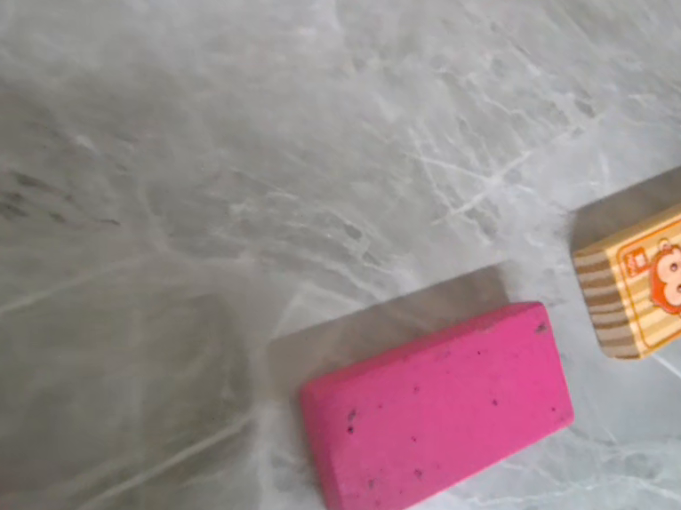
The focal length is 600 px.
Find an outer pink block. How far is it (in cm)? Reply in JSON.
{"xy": [426, 413], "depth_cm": 12.9}
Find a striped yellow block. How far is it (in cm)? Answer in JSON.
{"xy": [675, 268], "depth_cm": 16.5}
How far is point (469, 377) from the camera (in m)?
0.14
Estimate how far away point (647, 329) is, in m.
0.16
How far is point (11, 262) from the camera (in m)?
0.12
